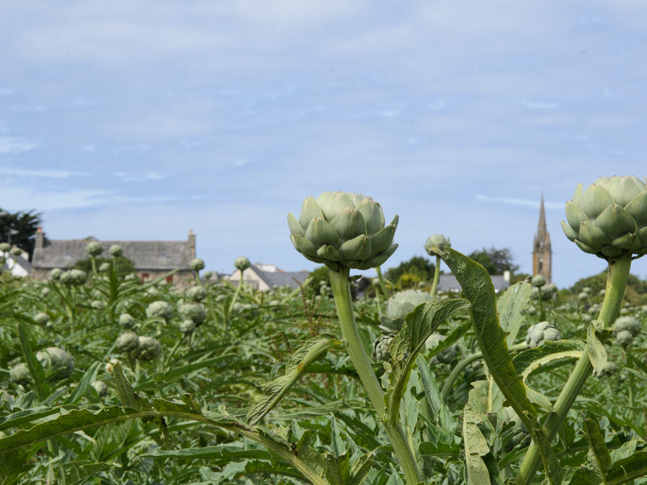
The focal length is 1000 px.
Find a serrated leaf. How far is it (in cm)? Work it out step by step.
Position in the image: (488, 329)
Edge pixels: (449, 247), (528, 428)
Span in the image = sqrt((528 - 449)**2 + (428 - 247)**2) = 197 px
Real span ~ 20.3 cm
Distance from the camera = focal length * real span / span in the image = 1000 * 20.3 / 197 = 103.0 cm
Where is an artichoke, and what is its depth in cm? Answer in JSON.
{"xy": [621, 217], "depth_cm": 103.3}
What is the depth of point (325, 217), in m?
1.036
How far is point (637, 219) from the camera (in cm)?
103.4
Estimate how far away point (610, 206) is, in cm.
103.4
